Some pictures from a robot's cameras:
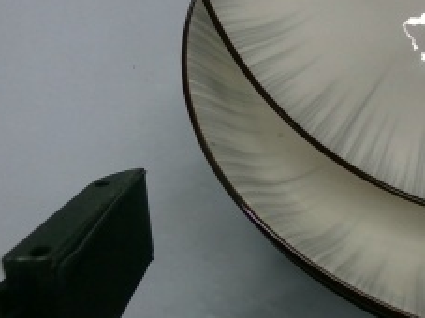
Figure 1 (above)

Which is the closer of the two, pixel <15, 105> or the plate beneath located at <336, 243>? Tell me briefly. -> The plate beneath located at <336, 243>, by the look of it.
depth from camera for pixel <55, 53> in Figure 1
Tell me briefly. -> I'd estimate 201 mm.
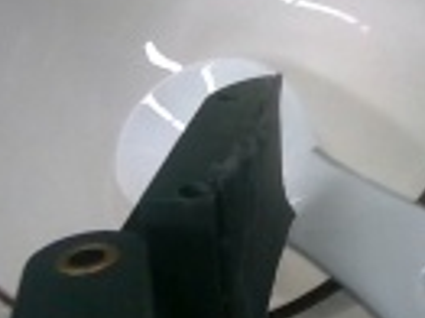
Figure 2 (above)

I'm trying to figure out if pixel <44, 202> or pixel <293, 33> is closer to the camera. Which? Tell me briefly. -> That would be pixel <44, 202>.
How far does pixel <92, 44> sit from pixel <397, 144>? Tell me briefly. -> The distance is about 79 mm.
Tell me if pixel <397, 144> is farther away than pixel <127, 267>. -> yep
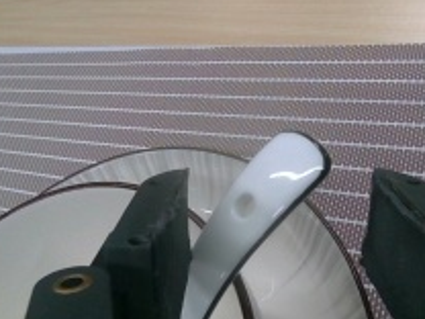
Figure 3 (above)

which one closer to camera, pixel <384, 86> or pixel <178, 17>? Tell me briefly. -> Pixel <384, 86> is in front.
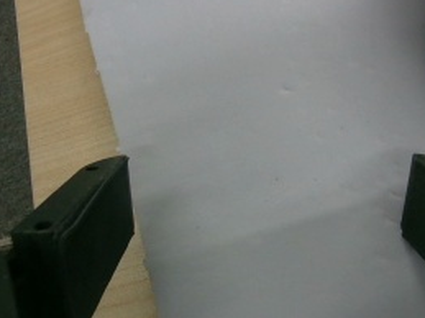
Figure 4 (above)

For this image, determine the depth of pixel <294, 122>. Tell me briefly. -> Its depth is about 113 mm.
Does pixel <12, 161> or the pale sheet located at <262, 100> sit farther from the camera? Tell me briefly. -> Pixel <12, 161> is the more distant one.
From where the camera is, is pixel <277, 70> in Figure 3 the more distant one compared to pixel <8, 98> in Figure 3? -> nope
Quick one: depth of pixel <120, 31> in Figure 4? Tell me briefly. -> It's 135 mm away.
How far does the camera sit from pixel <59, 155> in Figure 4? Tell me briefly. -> I'd estimate 142 mm.
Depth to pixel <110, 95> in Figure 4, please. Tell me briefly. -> Roughly 126 mm from the viewpoint.
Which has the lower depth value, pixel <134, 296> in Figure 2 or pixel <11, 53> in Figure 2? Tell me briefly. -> Pixel <134, 296> in Figure 2, by the look of it.
